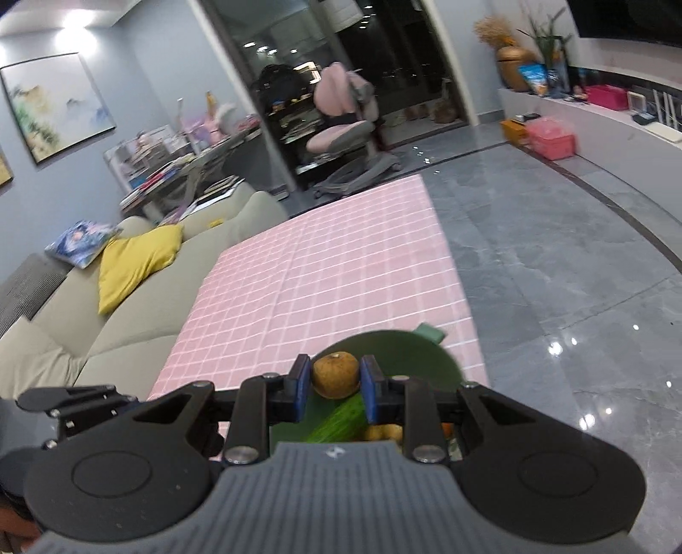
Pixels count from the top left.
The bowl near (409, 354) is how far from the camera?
325 mm
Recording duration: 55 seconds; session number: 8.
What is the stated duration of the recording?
55 seconds
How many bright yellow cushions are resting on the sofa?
There is one bright yellow cushion on the sofa.
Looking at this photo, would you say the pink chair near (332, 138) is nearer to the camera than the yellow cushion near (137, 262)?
No
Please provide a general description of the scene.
The photo shows a tidy living room with a glossy grey tiled floor, a pale sofa and a table covered by a pink checked cloth. In the foreground, a dark gripper holds a round brownish item above a green bowl containing produce. A desk, a pink office chair and a glass sliding door are visible in the background.
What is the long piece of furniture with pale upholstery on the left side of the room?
A sofa
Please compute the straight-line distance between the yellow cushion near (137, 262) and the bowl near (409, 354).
1289 mm
